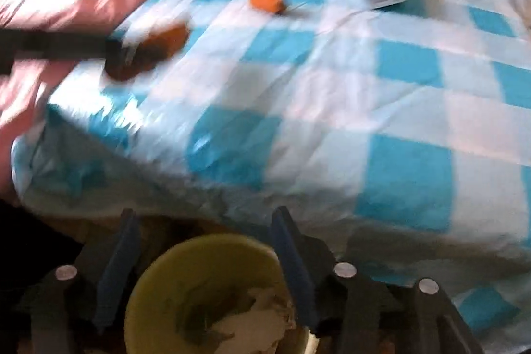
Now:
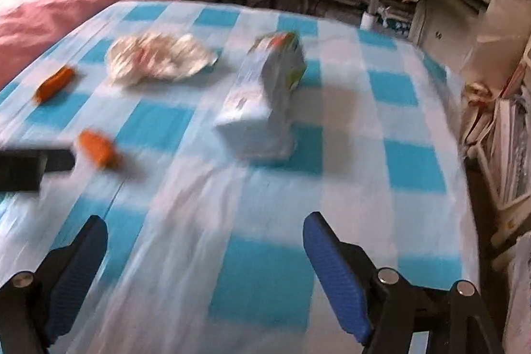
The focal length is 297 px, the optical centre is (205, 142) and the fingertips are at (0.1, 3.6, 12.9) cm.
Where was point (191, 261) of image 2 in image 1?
[356, 51]
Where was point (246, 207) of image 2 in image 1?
[384, 28]
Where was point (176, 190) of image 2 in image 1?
[333, 21]
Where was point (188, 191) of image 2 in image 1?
[342, 21]
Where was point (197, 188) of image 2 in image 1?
[348, 19]
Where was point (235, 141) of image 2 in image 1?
out of view
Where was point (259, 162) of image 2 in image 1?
[387, 9]
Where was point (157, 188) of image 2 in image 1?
[319, 20]
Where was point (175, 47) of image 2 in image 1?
out of view
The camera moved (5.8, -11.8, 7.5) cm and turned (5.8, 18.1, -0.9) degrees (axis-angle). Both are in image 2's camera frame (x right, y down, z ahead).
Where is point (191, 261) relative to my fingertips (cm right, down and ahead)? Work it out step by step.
Match in image 1: (356, 51)
Lens distortion: too large to triangulate
Estimated depth ≈ 16.3 cm
Right of the camera ≈ -0.8 cm
Down from the camera ≈ 7.0 cm
From the fingertips = (right, down, depth) - fingertips = (-0.8, 7.0, 16.3) - (0.1, 3.6, 12.9) = (-0.9, 3.4, 3.4) cm
Would closing now pinch that exact spot? no
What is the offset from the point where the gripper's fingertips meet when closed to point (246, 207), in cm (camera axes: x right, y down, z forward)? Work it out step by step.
Match in image 1: (384, 28)
Lens distortion: too large to triangulate
Estimated depth ≈ 18.7 cm
Right of the camera ≈ 2.7 cm
Down from the camera ≈ 4.3 cm
From the fingertips = (right, down, depth) - fingertips = (2.7, 4.3, 18.7) - (0.1, 3.6, 12.9) = (2.6, 0.7, 5.8) cm
Would closing now pinch that exact spot? no
